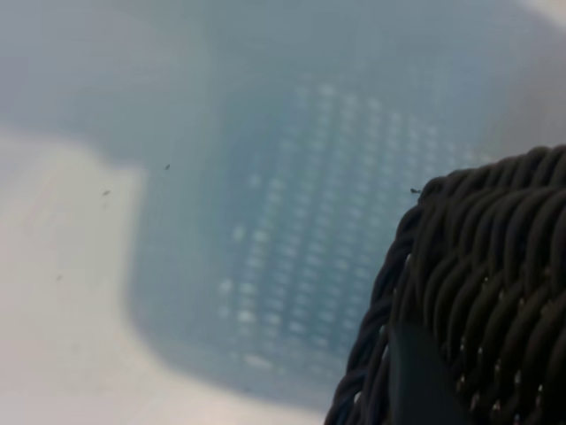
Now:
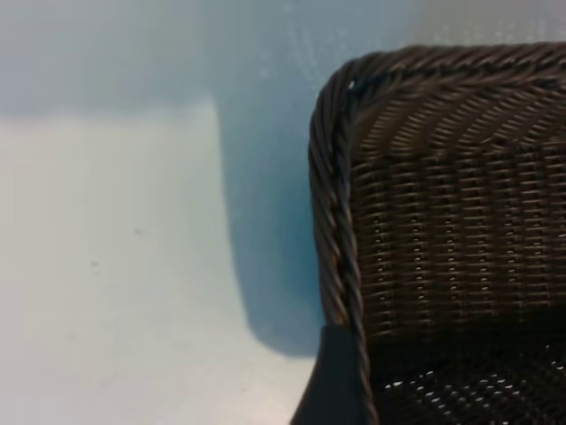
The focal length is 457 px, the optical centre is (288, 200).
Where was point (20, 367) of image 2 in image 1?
out of view
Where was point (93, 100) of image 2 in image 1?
out of view
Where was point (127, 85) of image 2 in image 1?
out of view
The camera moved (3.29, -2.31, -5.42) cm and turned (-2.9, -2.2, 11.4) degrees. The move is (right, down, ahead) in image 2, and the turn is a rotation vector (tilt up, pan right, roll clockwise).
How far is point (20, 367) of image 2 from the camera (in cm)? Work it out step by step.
Match in image 1: out of view, so can't triangulate
Depth by eye ≈ 12.8 cm
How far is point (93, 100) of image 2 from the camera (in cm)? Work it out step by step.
Match in image 1: out of view, so can't triangulate
Depth by eye ≈ 12.6 cm
